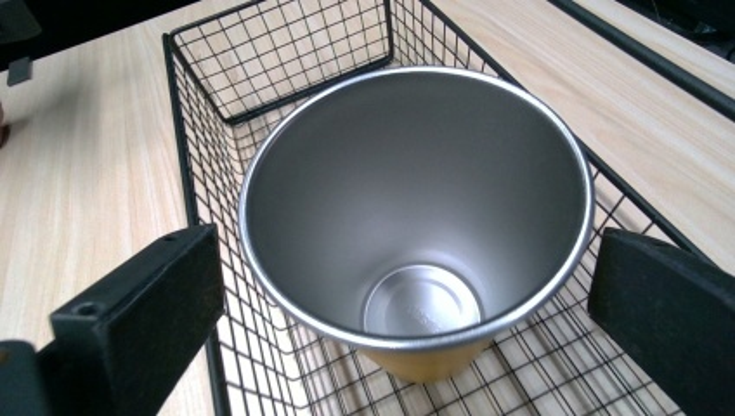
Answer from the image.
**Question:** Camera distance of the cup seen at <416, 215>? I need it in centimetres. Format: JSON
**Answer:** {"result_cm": 17.7}

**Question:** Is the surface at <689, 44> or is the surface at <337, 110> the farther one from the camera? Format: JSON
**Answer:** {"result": "surface at <689, 44>"}

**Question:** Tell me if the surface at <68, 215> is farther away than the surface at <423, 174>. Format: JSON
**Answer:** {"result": true}

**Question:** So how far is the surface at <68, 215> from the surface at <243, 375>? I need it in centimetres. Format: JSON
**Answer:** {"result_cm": 18.6}

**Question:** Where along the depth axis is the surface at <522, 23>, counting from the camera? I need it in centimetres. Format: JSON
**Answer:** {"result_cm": 31.2}

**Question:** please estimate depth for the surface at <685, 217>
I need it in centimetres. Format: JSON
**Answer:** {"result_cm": 19.9}

